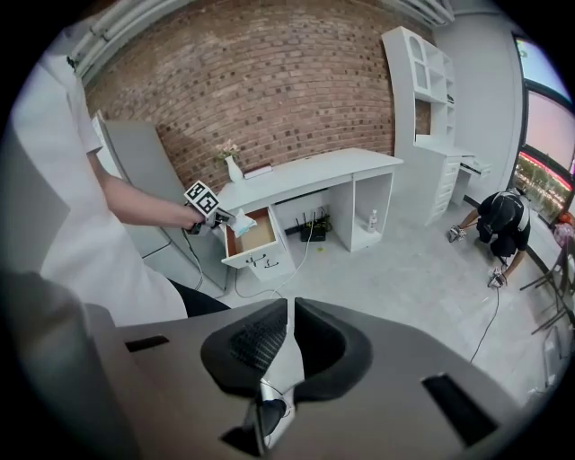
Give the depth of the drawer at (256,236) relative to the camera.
approx. 0.899 m

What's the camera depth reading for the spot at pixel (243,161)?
approx. 1.131 m

